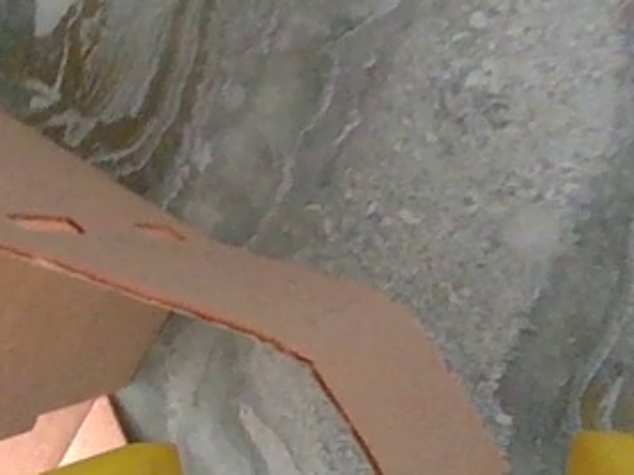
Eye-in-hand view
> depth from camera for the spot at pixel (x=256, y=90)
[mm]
203 mm
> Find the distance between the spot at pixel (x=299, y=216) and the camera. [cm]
20.1 cm
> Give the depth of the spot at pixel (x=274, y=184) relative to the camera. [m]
0.203 m
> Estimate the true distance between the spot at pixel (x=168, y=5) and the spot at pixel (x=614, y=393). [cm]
13.1 cm
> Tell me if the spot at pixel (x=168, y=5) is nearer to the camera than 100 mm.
no
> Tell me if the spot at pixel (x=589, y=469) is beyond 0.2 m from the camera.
no
